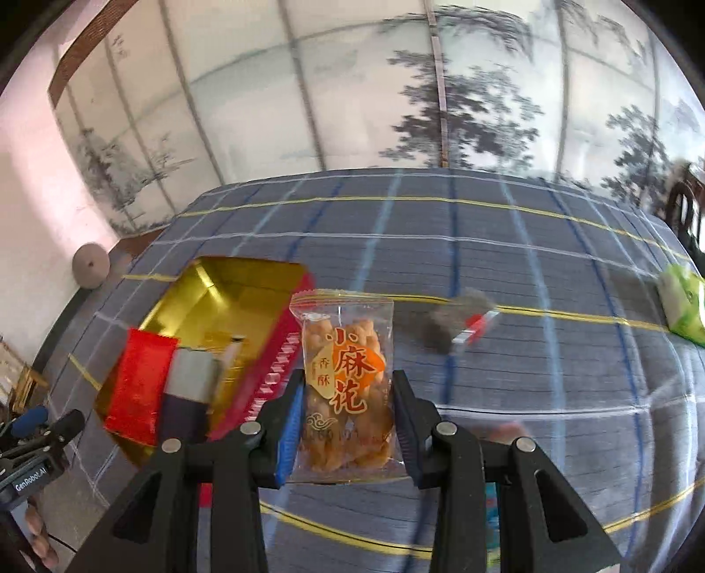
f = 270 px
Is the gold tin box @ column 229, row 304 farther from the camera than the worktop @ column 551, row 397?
Yes.
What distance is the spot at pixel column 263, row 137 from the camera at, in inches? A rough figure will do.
36 inches.
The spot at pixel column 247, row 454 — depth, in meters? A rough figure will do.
0.06 meters.
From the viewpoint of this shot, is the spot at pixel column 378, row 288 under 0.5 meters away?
Yes.
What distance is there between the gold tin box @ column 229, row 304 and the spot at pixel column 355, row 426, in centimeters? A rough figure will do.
26 centimeters.
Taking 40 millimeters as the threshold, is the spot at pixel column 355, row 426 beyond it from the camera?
Yes.
